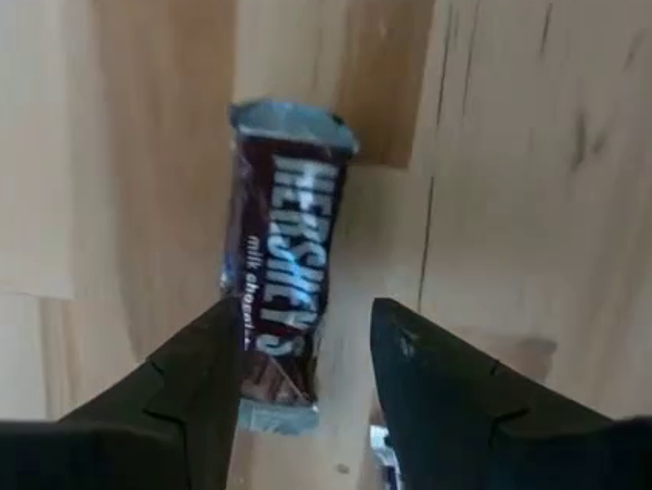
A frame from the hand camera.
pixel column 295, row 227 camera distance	11.9 centimeters
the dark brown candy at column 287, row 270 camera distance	12.2 centimeters
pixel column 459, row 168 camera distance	12.6 centimeters
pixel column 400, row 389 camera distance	8.9 centimeters
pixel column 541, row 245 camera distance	13.1 centimeters
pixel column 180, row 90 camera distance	12.2 centimeters
